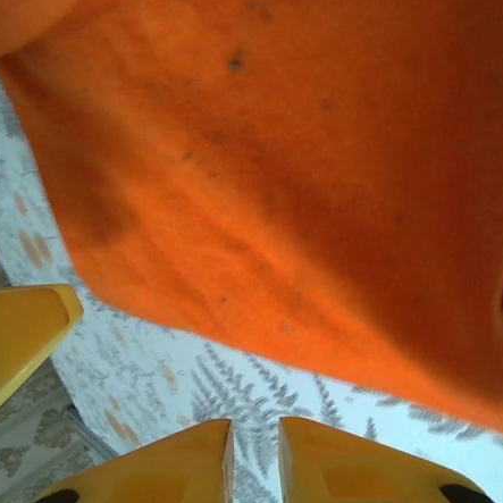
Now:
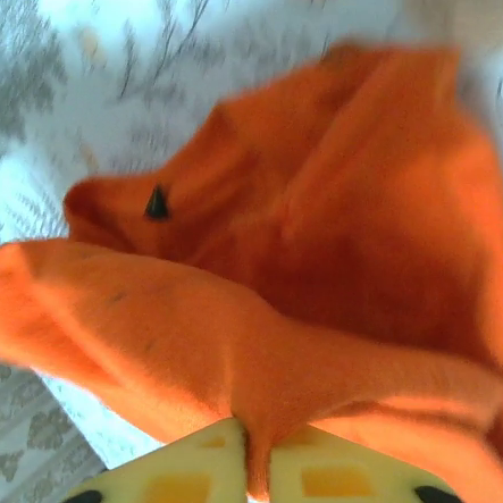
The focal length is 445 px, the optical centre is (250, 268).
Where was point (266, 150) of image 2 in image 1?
out of view
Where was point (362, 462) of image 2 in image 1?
on the gripper
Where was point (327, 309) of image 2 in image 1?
out of view
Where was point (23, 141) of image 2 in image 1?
out of view
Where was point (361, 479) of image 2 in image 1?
on the gripper
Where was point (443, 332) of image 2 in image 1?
out of view
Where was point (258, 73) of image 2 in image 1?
out of view
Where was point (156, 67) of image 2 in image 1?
out of view
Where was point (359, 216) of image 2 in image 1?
out of view
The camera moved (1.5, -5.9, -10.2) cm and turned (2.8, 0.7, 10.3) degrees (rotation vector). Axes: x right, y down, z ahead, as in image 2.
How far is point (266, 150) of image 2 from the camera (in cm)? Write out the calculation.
Match in image 1: out of view, so can't triangulate
Estimated depth ≈ 14.7 cm
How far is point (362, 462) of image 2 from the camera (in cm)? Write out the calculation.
Match in image 1: it moves with the camera, so can't triangulate
Estimated depth ≈ 7.0 cm
